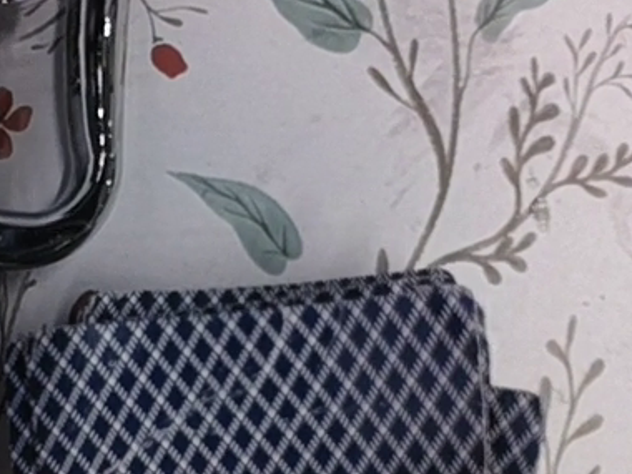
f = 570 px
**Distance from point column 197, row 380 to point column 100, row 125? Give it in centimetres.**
Just about 4.9 cm.

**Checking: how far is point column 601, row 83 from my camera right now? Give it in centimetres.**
Close to 11.0 cm.

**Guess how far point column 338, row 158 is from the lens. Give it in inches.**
Close to 4.0 in.

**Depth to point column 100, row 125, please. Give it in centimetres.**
About 9.0 cm.

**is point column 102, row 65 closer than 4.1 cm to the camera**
no

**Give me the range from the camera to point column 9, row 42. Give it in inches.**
Close to 4.0 in.

